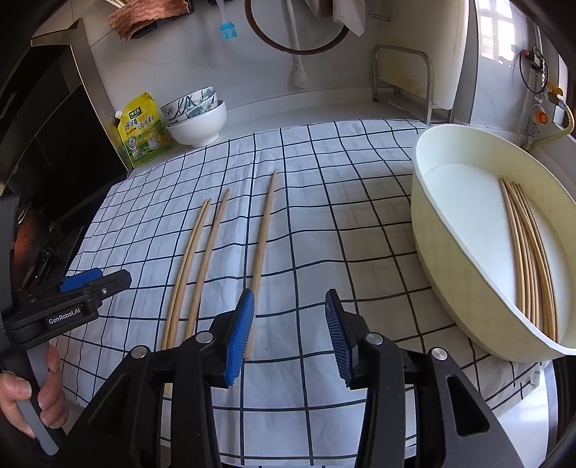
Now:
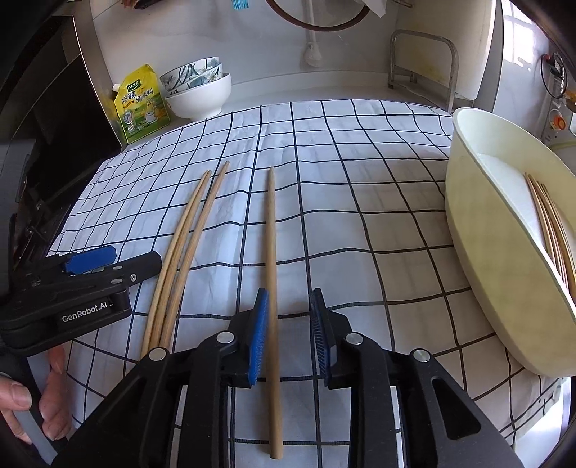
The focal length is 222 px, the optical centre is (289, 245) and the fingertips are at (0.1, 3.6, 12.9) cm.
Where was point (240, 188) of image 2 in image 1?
[240, 213]
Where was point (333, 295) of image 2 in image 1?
[313, 296]
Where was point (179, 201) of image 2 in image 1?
[189, 225]
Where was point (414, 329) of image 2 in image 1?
[379, 321]
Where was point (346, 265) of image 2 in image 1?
[324, 273]
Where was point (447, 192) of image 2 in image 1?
[411, 207]
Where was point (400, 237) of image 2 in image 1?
[371, 248]
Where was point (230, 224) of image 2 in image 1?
[234, 245]
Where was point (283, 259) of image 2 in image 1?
[275, 271]
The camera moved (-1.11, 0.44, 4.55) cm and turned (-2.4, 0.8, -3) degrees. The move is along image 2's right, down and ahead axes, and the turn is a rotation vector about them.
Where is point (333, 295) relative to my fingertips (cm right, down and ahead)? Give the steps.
Same point in image 1: (313, 296)
Lens distortion: small
Corrected for the turn = (313, 296) rotated by (2.4, -0.8, 3) degrees = (307, 287)
Parallax in x = 307 − 333 = -26 px
Pixels from centre = 307 − 289 = 18 px
Depth = (focal length × move right − pixels from centre × move ahead) / parallax = (222 × (-1.11) − 18 × 4.55) / (-26) = (-246.42 − 81.9) / (-26) = -328.32 / (-26) = 12.6 cm
Right of the camera = (x − centre x) × depth / focal length = (333 − 289) × 12.6 / 222 = 2.5 cm
Down from the camera = (y − centre y) × depth / focal length = (295 − 245) × 12.6 / 222 = 2.8 cm
From the fingertips = (right, down, depth) − fingertips = (2.5, 2.8, 12.6) − (0.1, 3.6, 12.9) = (2.4, -0.8, -0.3) cm
Between the fingers? maybe
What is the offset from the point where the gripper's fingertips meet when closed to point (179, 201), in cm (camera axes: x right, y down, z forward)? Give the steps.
Same point in image 1: (189, 225)
Lens distortion: too large to triangulate
Depth ≈ 21.0 cm
Right of the camera ≈ -11.7 cm
Down from the camera ≈ -4.7 cm
From the fingertips = (right, down, depth) − fingertips = (-11.7, -4.7, 21.0) − (0.1, 3.6, 12.9) = (-11.8, -8.3, 8.1) cm
Between the fingers? no
